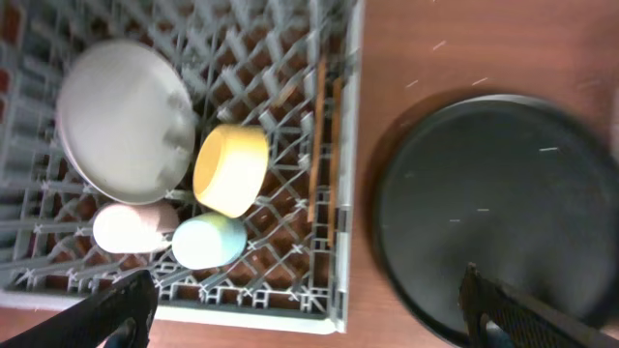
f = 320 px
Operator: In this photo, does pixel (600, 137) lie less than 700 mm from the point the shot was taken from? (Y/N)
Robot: Y
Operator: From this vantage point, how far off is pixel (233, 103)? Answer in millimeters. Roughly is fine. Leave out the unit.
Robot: 470
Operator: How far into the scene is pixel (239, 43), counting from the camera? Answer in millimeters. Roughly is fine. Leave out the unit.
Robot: 450
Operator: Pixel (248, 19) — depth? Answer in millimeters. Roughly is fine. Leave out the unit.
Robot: 486
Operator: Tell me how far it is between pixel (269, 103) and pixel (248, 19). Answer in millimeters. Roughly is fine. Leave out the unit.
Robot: 142
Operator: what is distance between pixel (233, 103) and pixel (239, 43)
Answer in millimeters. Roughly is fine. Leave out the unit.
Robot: 87
